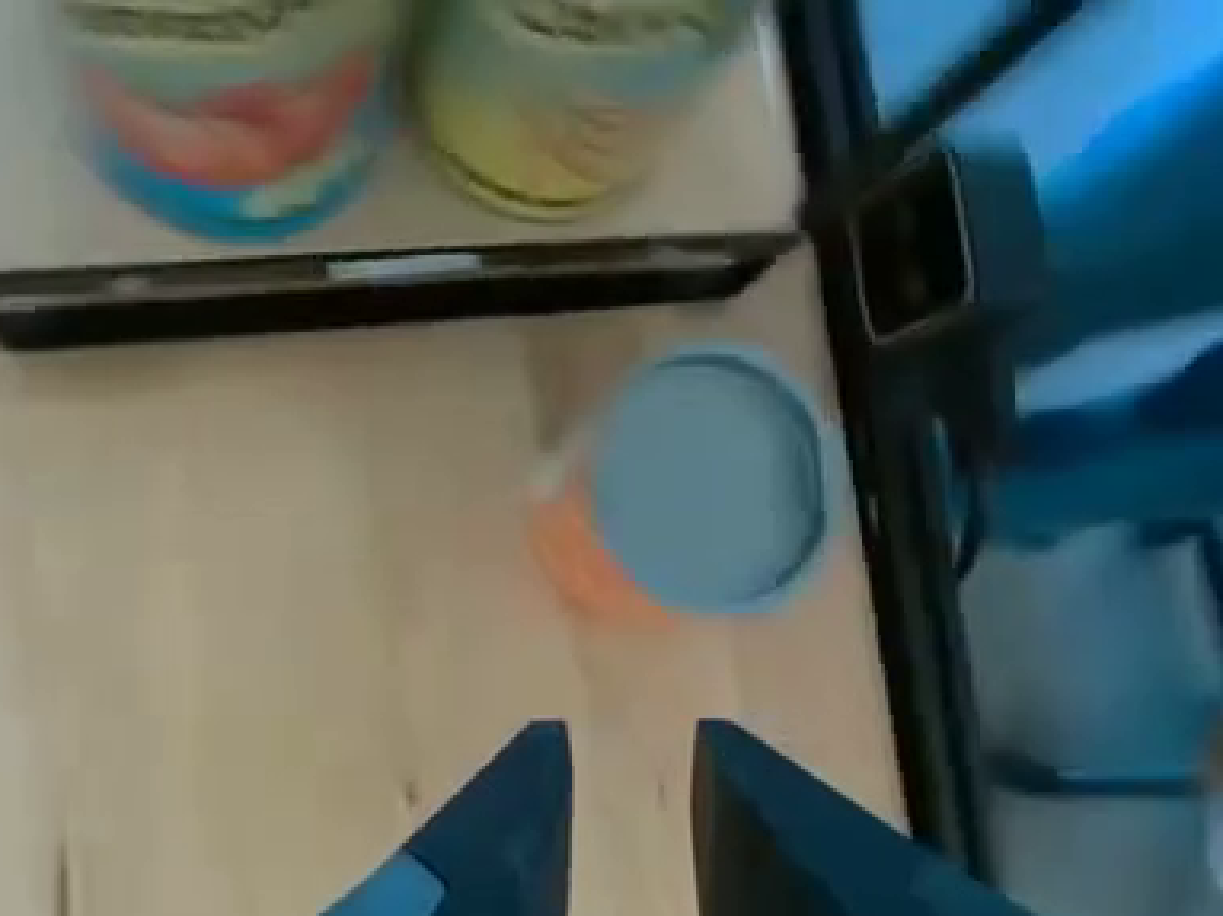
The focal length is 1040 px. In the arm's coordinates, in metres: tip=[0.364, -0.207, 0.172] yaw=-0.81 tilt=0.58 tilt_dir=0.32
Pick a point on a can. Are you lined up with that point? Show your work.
Can: pixel (234, 84)
Going straight down, the gripper lands at: (394, 767)
Gap right in the picture: about -0.045 m
Gap up in the picture: about 0.111 m
Picture right, in the arm's axes = (cos(yaw), sin(yaw)) = (cos(-0.81), sin(-0.81)) = (0.689, -0.724)
Picture up, in the arm's axes = (-sin(yaw), cos(yaw)) = (0.724, 0.689)
Move = gap right * picture right + gap up * picture up = -0.045 * (0.689, -0.724) + 0.111 * (0.724, 0.689) = (0.049, 0.109) m
New position = tip + move = (0.364, -0.207) + (0.049, 0.109) = (0.413, -0.098) m
Distance to move = sqrt(0.049^2 + 0.109^2) = 0.120 m
Lined up (within 0.02 m)? 0.120 >= 0.02, so no
